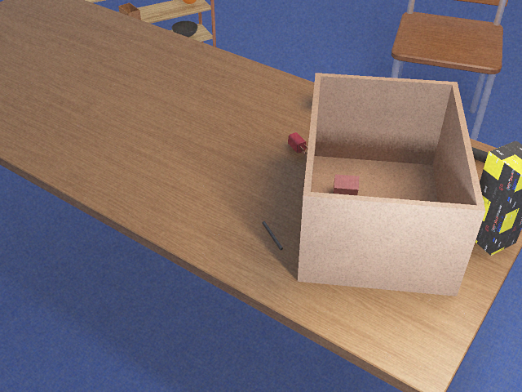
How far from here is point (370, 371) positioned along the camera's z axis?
1075 millimetres

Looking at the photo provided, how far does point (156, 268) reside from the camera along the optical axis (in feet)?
7.52

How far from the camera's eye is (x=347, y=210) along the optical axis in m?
1.06

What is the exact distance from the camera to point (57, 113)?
1613 millimetres

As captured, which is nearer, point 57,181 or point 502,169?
point 502,169

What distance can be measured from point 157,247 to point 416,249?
1.696 feet

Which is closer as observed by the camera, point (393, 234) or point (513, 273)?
point (393, 234)

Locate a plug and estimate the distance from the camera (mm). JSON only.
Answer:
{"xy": [297, 143], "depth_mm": 1473}

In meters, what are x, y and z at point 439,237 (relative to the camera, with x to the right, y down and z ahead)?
(0.307, 0.071, 1.076)

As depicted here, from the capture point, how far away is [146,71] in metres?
1.77

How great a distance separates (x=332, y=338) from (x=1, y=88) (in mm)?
1161

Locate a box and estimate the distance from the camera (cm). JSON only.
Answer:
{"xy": [502, 198], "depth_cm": 116.6}

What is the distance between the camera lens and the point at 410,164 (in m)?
1.46

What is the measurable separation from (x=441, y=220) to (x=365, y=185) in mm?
364

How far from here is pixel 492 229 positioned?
3.996 feet

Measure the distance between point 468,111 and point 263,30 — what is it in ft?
4.28

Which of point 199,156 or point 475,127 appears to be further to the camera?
point 475,127

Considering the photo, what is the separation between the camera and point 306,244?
3.694ft

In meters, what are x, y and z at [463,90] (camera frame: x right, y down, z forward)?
(1.040, -0.542, 3.200)
